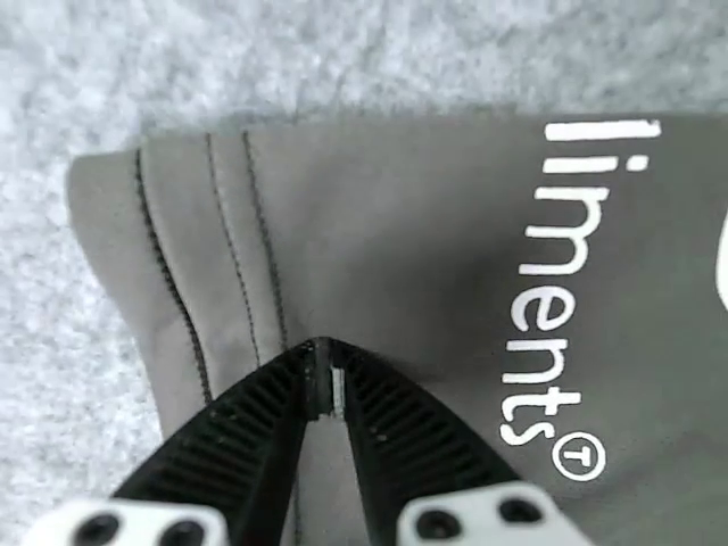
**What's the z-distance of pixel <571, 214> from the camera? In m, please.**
0.10 meters or so.

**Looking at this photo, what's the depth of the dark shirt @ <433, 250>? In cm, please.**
Somewhere near 11 centimeters.

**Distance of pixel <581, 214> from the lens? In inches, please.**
Estimated at 4 inches.

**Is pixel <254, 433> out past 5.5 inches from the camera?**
No

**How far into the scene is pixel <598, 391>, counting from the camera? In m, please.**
Its depth is about 0.12 meters.

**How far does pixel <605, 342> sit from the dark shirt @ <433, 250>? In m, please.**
Estimated: 0.05 meters.

